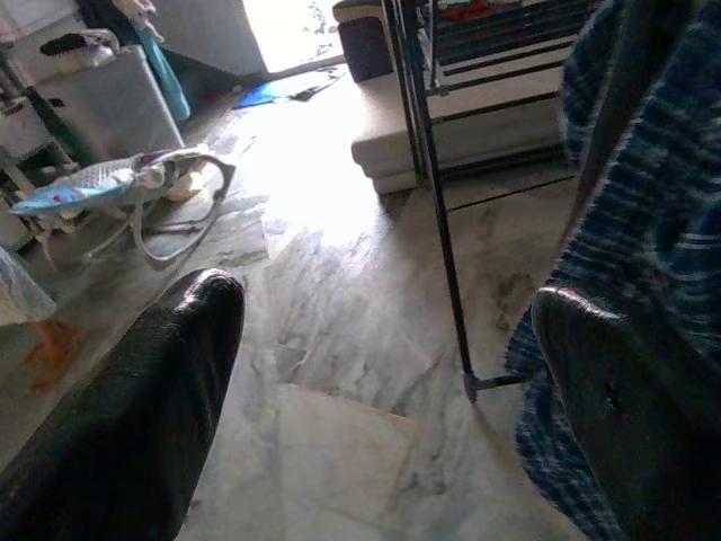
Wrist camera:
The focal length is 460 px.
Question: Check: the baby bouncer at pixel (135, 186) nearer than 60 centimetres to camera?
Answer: no

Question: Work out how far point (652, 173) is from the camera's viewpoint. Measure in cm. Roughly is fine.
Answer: 18 centimetres

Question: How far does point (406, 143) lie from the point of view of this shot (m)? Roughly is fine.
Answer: 1.19 metres

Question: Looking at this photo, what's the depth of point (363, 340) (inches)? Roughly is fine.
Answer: 37 inches

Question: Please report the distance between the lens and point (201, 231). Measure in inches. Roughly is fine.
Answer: 55 inches

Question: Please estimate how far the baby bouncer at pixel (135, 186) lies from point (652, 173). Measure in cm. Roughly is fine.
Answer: 130 centimetres

